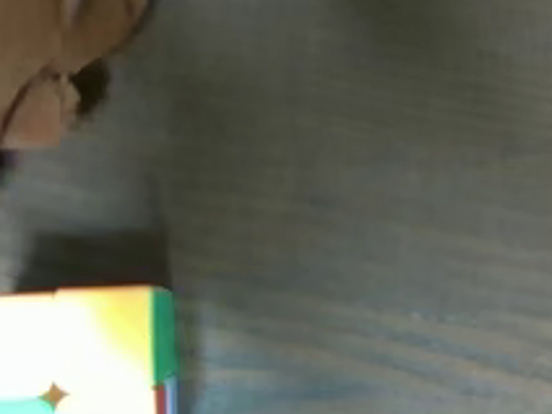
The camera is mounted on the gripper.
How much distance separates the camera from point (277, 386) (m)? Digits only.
0.264
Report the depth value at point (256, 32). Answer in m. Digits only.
0.278
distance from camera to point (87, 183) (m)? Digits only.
0.271
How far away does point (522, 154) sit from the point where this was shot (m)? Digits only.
0.274
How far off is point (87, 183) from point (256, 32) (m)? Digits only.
0.073
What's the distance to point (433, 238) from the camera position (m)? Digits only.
0.271
